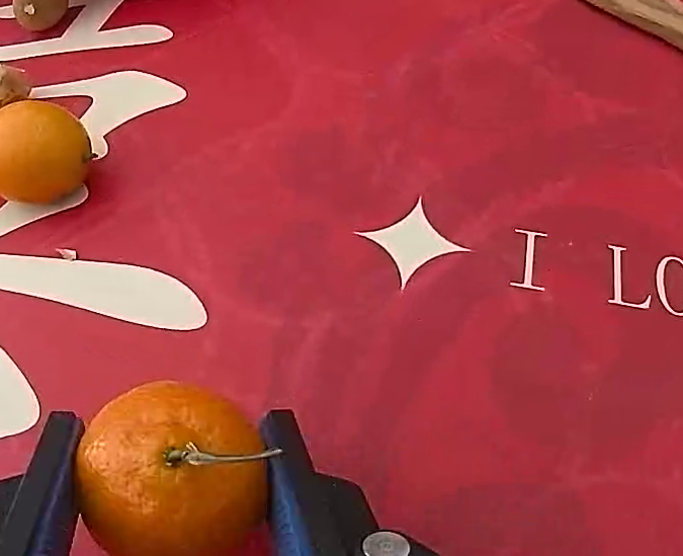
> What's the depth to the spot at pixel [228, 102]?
20.1 centimeters
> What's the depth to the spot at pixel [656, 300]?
15.0 centimeters
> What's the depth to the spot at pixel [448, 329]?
15.0 centimeters
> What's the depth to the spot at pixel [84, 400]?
14.5 centimeters
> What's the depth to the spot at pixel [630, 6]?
20.5 centimeters
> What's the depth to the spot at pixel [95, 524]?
9.3 centimeters
